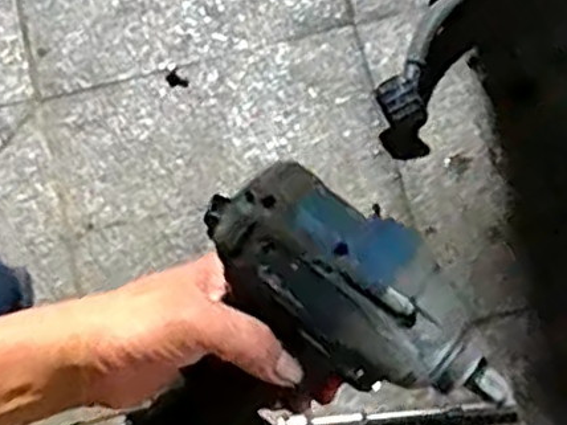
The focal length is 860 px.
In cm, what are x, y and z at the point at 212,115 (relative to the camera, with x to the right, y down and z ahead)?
(-6.4, -8.8, 79.3)

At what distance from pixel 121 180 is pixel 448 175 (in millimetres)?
293

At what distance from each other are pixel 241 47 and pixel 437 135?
0.20m

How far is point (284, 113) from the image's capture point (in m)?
0.79

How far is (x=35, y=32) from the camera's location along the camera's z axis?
819 millimetres

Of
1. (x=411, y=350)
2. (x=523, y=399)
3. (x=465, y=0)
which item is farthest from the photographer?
(x=465, y=0)

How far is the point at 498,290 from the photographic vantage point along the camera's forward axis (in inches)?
28.74

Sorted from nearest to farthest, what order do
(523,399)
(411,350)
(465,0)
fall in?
(411,350), (523,399), (465,0)

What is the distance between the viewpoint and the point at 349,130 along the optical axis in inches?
30.84

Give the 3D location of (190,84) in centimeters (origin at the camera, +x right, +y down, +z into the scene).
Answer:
(-8.6, -11.8, 80.3)

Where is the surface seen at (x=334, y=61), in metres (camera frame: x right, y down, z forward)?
(0.048, -0.139, 0.802)

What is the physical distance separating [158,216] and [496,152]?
308mm

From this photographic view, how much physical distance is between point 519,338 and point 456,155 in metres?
0.17

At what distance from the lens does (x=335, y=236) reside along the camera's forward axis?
1.285 ft

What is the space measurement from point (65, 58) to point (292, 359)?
49.5cm

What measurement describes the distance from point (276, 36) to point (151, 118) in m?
0.14

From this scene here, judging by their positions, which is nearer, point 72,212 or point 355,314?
point 355,314

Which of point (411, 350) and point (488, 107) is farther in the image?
point (488, 107)

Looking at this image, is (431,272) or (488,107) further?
(488,107)

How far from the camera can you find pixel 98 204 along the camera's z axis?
2.536 feet

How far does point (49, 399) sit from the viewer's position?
16.43 inches

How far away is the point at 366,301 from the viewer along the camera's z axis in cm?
38.1

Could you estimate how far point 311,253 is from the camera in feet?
1.27
